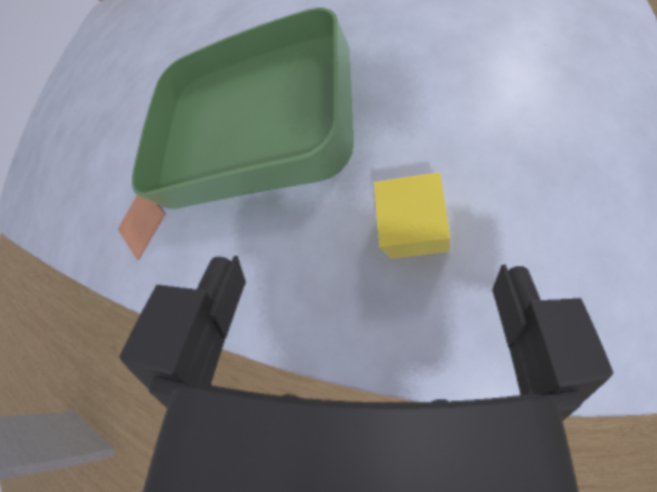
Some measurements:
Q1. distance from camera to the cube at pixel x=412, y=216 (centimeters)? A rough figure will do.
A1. 19 cm

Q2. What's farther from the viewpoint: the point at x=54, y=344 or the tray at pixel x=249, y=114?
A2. the point at x=54, y=344

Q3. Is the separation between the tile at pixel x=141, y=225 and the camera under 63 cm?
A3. yes

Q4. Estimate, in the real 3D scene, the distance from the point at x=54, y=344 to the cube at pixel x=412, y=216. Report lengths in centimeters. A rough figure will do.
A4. 274 cm

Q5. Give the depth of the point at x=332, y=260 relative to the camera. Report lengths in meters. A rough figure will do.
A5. 0.24 m

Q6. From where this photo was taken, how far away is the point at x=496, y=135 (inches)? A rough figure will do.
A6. 9 in

